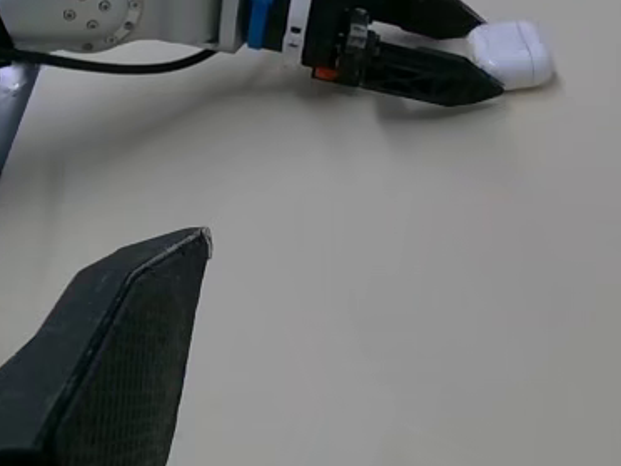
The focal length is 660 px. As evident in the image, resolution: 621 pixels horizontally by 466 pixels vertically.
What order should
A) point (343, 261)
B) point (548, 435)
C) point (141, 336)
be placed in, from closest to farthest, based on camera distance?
point (141, 336)
point (548, 435)
point (343, 261)

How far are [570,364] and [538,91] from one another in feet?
0.562

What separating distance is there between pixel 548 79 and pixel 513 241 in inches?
4.72

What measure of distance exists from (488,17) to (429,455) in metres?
0.288

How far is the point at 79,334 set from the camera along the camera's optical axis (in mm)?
72

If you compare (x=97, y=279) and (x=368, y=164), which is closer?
(x=97, y=279)

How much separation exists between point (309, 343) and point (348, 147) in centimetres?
11.8

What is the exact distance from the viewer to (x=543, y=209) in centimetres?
28.2

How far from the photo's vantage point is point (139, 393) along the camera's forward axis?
79 millimetres

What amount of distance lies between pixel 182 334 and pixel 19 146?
0.335 m

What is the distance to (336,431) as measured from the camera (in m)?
0.230

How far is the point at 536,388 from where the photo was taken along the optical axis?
0.736ft

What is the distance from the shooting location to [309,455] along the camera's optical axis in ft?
0.743

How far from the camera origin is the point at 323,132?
34.7cm

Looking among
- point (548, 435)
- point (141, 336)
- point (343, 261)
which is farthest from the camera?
point (343, 261)

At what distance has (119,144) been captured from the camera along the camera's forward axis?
1.220 ft

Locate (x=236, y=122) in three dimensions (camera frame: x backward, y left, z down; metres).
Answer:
(-0.366, 0.041, -0.062)

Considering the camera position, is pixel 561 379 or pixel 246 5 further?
pixel 246 5

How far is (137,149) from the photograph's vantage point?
0.365 m

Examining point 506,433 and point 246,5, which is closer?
point 506,433

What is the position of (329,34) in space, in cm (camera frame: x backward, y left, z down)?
(-33.8, -1.0, -10.5)

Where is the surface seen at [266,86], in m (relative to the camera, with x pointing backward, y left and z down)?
(-0.386, 0.026, -0.088)

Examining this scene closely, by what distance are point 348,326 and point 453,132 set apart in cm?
12.7
